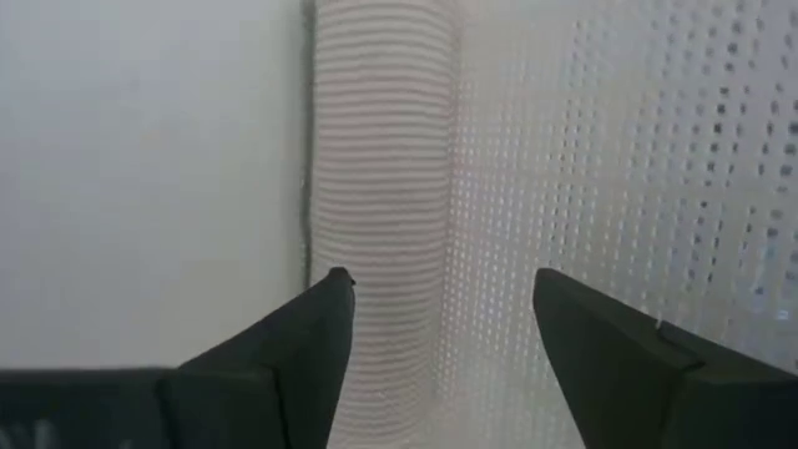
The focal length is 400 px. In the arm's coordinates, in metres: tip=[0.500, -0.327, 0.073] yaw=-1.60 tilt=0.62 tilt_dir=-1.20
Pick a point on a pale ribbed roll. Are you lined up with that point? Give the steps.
Pale ribbed roll: pixel (382, 187)
Going straight down, the gripper lands at: (385, 272)
Error right in the picture ≈ 0.000 m
Error up in the picture ≈ 0.028 m
Picture right, in the arm's axes = (cos(yaw), sin(yaw)) = (cos(-1.60), sin(-1.60)) = (-0.029, -1.000)
Picture up, in the arm's axes = (-sin(yaw), cos(yaw)) = (1.000, -0.029)
Move = error right × picture right + error up × picture up = 0.000 × (-0.029, -1.000) + 0.028 × (1.000, -0.029) = (0.028, -0.001) m
Goal = tip + move = (0.500, -0.327) + (0.028, -0.001) = (0.528, -0.328) m
Distance to move = √(0.028² + (-0.001)²) = 0.028 m
Lined up (within 0.02 m)? 0.028 ≥ 0.02, so no
